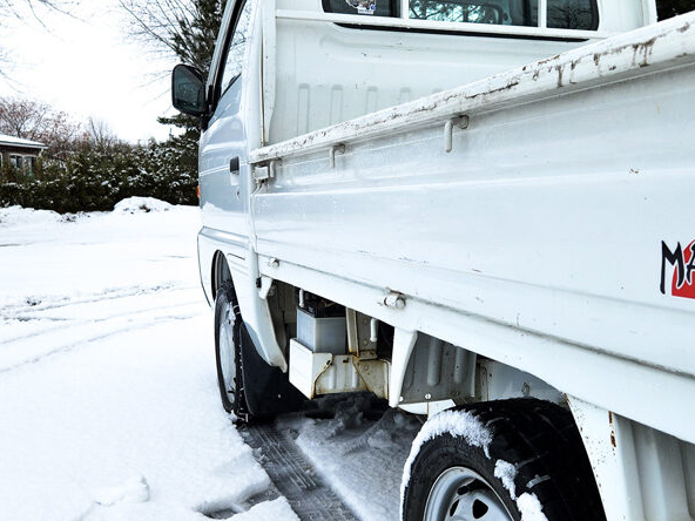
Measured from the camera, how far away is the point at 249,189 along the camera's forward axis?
10.8 ft

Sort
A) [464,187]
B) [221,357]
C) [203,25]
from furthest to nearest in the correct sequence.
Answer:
[203,25] > [221,357] > [464,187]

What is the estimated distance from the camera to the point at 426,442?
181cm

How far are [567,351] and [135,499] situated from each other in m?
2.50

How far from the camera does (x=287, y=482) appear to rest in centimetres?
345

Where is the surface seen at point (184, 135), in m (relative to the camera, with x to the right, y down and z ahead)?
(-6.15, -4.74, 27.71)

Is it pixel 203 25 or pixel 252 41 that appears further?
pixel 203 25

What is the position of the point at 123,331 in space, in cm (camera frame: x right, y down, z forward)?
(-215, 68, 706)

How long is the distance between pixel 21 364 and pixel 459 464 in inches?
197

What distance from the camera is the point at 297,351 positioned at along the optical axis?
292cm

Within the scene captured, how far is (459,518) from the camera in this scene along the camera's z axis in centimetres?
171

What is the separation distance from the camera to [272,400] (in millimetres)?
3972

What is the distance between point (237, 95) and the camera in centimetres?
362

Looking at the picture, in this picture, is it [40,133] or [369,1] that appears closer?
[369,1]

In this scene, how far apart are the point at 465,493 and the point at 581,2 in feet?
9.19

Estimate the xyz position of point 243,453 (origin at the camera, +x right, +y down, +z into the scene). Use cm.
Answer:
(-54, 100, 378)

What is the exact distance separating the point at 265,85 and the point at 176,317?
5.01 m

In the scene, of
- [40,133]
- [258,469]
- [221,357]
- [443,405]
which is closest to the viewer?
[443,405]

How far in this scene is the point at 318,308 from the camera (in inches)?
109

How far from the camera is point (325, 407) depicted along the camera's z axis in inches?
178

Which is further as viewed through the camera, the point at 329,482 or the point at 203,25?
the point at 203,25

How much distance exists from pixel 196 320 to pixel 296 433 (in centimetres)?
372

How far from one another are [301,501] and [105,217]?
2071 cm
